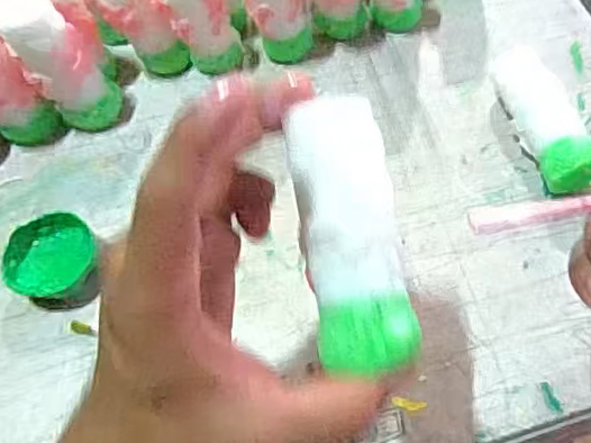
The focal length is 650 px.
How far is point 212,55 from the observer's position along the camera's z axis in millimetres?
508

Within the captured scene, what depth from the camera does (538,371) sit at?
370mm

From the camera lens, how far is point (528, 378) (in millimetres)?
369

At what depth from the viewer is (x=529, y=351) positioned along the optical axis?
1.236 feet

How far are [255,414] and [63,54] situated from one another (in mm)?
317

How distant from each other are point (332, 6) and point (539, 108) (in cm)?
18.0

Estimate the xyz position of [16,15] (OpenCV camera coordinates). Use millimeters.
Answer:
(-175, -135, 448)

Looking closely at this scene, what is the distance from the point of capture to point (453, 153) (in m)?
0.456

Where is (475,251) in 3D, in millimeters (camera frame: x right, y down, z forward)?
(121, 19, 413)

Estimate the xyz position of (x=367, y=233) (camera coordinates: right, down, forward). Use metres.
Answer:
(0.030, 0.004, 0.247)

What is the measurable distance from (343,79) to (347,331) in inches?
11.84

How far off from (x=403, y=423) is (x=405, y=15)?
1.021 feet

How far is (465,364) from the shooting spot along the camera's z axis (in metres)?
0.379

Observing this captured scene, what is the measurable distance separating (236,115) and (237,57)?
33.4cm

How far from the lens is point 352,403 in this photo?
244mm

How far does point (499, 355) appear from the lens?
37.8 cm

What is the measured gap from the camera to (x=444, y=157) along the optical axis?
0.456 meters
